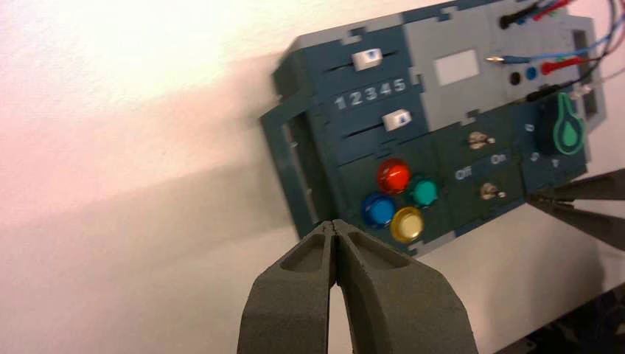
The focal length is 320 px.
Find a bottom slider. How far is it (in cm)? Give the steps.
Position in the image: (396, 120)
Edge pixels: (384, 124), (410, 114)
Size in pixels = √((410 − 384)² + (124 − 114)²) = 28 px
Physical size ≈ 2.3 cm
Distance = focal length × physical size / size in pixels = 320 × 2.3 / 28 = 26.3 cm
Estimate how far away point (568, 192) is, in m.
0.214
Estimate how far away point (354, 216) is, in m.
0.275
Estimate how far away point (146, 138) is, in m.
0.298
